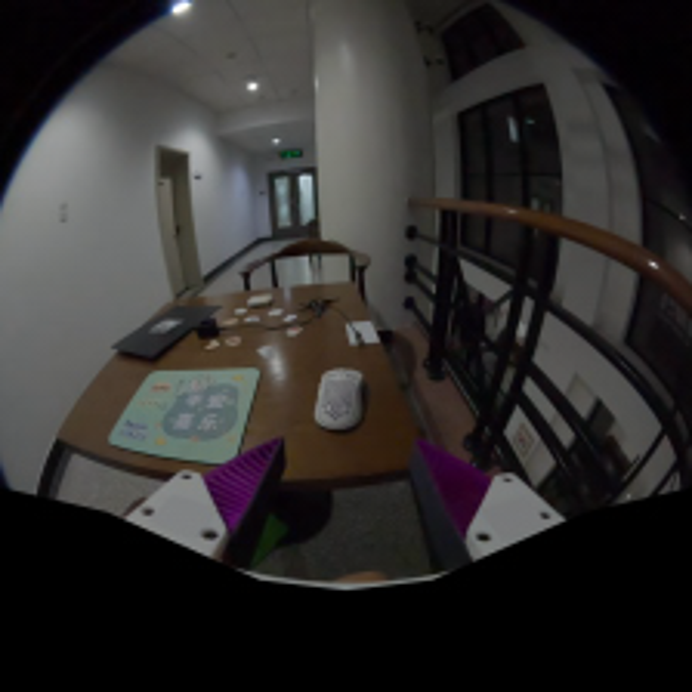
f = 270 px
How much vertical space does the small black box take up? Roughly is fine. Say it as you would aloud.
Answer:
Twenty-nine millimetres.
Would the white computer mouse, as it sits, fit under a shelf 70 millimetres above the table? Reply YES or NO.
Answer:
YES.
